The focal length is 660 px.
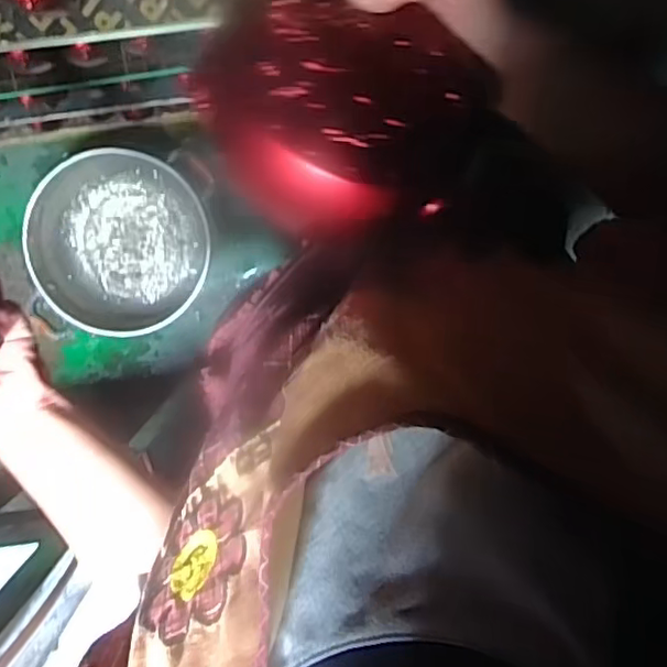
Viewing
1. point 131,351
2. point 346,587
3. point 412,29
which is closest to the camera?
point 346,587

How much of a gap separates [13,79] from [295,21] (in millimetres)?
768

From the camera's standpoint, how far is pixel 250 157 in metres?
0.30

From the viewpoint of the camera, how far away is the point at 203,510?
321 millimetres

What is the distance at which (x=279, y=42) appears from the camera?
0.30 meters

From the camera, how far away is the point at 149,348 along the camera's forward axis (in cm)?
142.0

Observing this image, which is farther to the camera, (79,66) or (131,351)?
(131,351)

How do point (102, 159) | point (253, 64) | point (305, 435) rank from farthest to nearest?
point (102, 159)
point (253, 64)
point (305, 435)

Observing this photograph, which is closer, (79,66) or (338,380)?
(338,380)

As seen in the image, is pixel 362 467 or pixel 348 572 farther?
pixel 362 467

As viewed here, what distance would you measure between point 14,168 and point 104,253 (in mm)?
282

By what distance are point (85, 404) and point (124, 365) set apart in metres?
0.15

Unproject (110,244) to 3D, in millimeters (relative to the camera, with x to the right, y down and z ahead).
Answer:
(-436, -173, 1288)

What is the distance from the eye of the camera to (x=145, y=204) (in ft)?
4.20

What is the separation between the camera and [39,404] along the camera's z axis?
0.49 metres

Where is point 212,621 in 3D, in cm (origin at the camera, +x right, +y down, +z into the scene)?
(-4.9, 11.8, 26.9)

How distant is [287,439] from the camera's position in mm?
259

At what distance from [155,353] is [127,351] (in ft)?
0.20

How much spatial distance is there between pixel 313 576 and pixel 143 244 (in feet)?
3.74

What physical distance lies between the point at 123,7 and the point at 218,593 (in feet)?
2.24

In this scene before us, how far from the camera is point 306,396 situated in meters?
0.27

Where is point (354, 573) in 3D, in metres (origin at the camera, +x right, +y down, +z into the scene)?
(0.008, 0.085, 0.232)

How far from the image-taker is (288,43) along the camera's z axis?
0.30m
